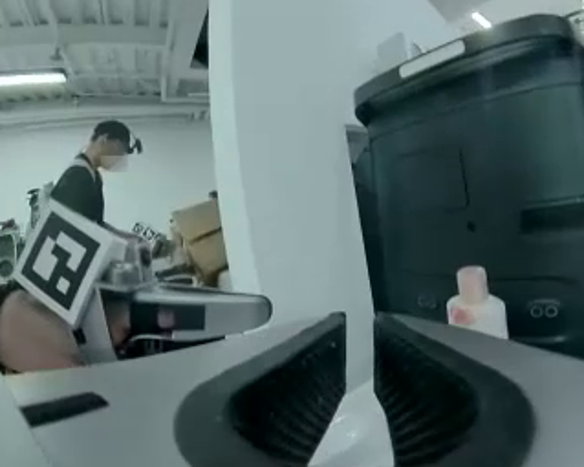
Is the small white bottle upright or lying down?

The small white bottle is standing upright.

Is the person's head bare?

No, they're wearing a dark cap.

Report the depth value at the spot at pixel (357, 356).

Roughly 582 millimeters.

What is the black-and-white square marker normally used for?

It is normally used to help cameras track position and orientation.

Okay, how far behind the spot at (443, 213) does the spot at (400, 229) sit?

Estimated 99 millimeters.

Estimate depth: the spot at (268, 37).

It's 464 millimeters away.

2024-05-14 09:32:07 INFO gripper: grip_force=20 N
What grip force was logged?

20 N

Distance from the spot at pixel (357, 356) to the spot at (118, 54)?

I'd say 3478 millimeters.

